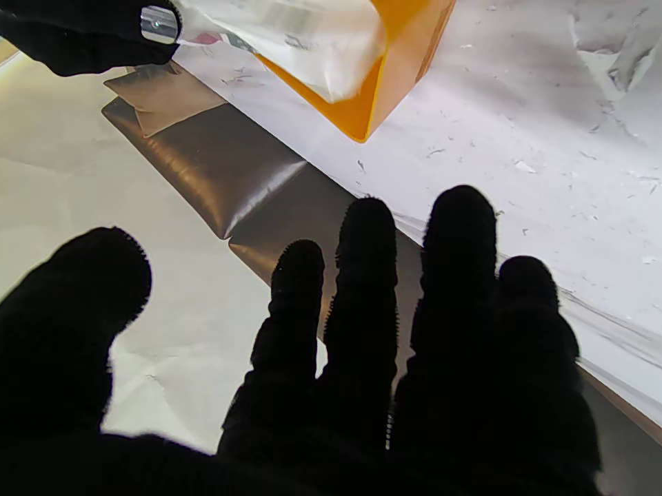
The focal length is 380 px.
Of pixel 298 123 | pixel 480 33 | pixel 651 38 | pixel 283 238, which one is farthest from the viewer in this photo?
pixel 283 238

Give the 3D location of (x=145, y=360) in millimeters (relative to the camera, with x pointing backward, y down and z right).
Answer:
(-506, 152, -250)

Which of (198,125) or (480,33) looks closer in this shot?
(480,33)

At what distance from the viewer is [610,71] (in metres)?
0.15

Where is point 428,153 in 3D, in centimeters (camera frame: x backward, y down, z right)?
(-31.0, -7.8, 8.0)

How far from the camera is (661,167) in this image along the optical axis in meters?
0.17

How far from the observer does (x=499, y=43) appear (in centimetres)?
18.3

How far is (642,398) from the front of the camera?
37.2cm

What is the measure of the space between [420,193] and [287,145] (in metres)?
0.29

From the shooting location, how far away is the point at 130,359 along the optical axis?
1.665 feet

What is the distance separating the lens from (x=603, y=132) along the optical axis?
178 mm

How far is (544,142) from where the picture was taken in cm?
20.9

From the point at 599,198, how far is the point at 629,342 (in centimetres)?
17.3

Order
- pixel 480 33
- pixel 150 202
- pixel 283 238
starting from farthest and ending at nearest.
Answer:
pixel 150 202, pixel 283 238, pixel 480 33

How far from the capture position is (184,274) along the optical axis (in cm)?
54.9

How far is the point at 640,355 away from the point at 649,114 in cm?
24.8

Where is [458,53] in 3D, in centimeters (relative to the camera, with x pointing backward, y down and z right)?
(-20.6, -10.6, 7.0)

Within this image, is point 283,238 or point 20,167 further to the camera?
point 20,167

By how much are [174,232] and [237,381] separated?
0.25 m

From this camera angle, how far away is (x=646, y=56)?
0.460 feet

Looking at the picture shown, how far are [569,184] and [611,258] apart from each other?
0.214 ft

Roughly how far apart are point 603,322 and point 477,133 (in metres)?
0.20

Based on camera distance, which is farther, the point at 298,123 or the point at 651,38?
the point at 298,123
